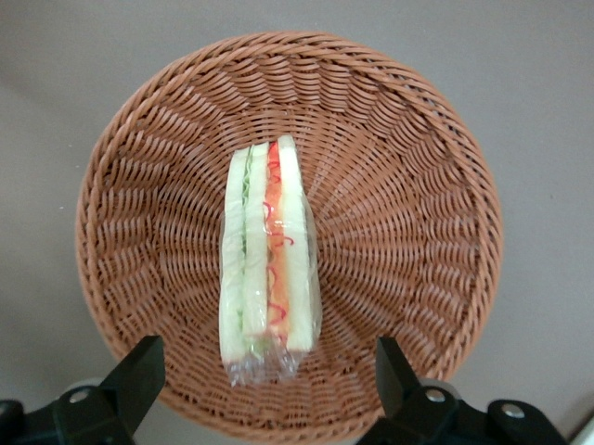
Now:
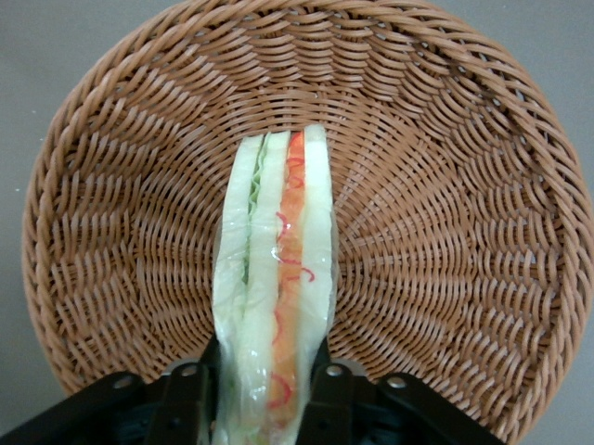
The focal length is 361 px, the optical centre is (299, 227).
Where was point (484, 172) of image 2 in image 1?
[418, 159]
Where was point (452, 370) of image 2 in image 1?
[415, 317]
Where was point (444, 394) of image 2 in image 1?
[409, 336]
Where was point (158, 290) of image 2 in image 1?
[178, 276]
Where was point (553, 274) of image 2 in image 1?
[473, 231]
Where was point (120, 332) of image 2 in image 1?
[152, 310]
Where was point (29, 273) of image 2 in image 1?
[82, 267]
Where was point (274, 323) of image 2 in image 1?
[263, 276]
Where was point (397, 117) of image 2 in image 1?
[350, 123]
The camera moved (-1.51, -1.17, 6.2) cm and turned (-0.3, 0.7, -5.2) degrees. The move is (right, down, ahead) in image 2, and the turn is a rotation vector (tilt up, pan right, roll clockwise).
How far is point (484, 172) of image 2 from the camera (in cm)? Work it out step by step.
In image 1: (418, 159)
Lens distortion: small
With the camera's turn undone = (418, 159) rotated by (0.3, -0.7, 5.2) degrees = (419, 168)
Shift in x = 419 - 484 = -65 px
Pixels from centre = 419 - 299 = 120 px
Depth = (focal length * move right - pixels from centre * move ahead) / shift = (361 * (-1.51) - 120 * 6.2) / (-65) = (-545.11 - 744) / (-65) = -1289.11 / (-65) = 19.8 cm
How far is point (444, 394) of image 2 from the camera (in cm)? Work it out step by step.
In image 1: (409, 336)
Lens distortion: small
With the camera's turn undone = (409, 336) rotated by (0.3, -0.7, 5.2) degrees = (394, 343)
Shift in y = 343 - 394 = -51 px
Pixels from centre = 343 - 227 = 116 px
Depth = (focal length * move down - pixels from centre * move ahead) / shift = (361 * (-1.17) - 116 * 6.2) / (-51) = (-422.37 - 719.2) / (-51) = -1141.57 / (-51) = 22.4 cm
